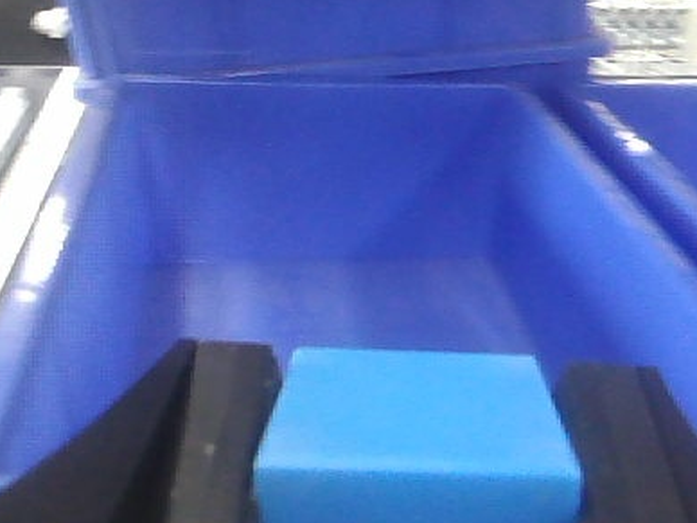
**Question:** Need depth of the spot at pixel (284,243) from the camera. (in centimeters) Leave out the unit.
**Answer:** 78.1

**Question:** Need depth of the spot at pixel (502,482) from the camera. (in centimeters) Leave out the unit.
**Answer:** 9.2

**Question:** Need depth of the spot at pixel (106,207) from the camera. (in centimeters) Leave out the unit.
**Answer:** 59.0

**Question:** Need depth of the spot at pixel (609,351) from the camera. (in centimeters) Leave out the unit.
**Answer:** 54.1

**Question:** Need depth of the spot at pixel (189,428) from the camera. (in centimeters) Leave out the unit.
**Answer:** 10.0

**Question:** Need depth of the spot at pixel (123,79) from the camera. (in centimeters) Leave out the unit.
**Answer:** 70.9

